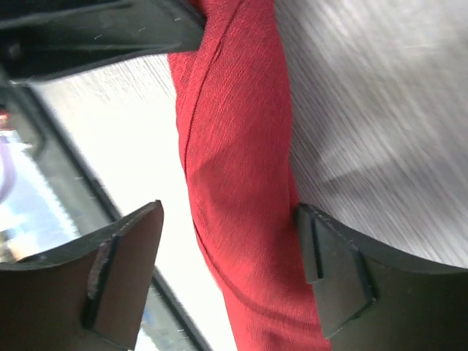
Prompt: I need to know whether the dark red cloth napkin at (235,113) is less than 10 cm from the hand's fingertips. (yes/no)
Response: yes

